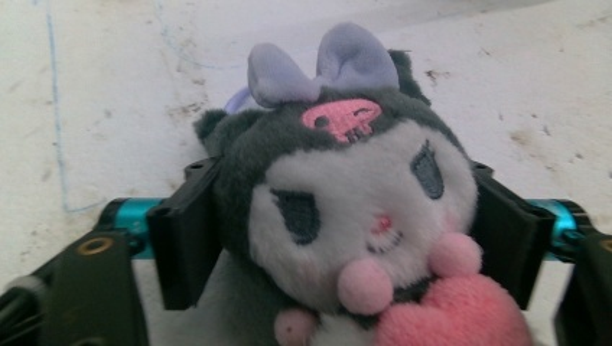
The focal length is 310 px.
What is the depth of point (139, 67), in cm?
15.3
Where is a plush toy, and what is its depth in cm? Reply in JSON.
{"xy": [345, 193], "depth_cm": 6.8}
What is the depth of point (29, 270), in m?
0.102
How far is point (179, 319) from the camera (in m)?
0.098
